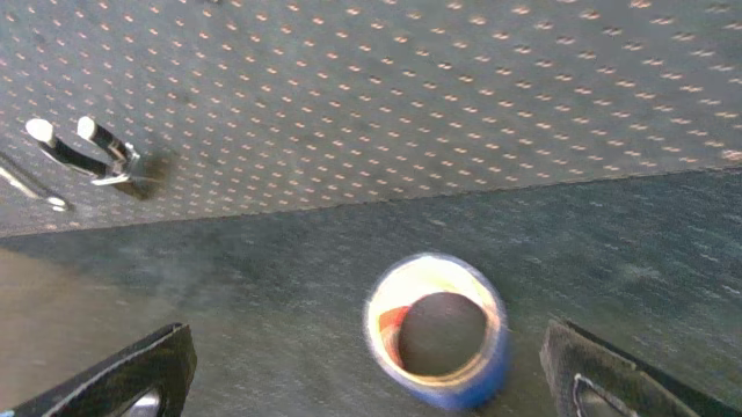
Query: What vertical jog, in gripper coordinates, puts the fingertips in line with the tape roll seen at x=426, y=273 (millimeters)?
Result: 103 mm down
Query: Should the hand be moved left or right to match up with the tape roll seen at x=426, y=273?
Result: right
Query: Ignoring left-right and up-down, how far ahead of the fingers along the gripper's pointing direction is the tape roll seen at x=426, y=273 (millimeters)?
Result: around 157 mm
